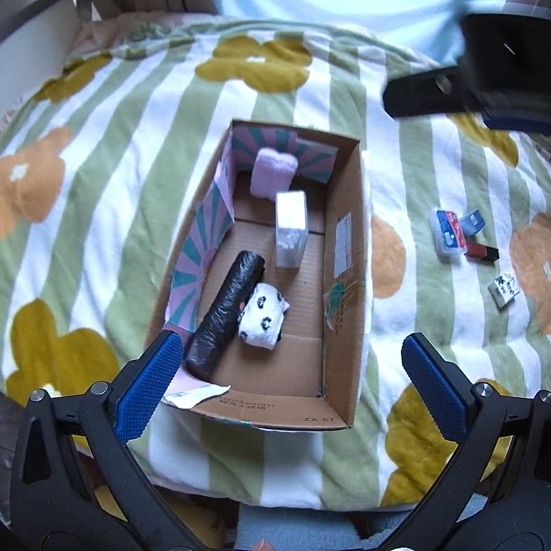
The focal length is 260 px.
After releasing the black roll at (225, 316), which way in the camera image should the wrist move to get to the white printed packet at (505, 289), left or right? Right.
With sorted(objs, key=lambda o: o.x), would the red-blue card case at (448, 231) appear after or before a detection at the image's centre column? After.
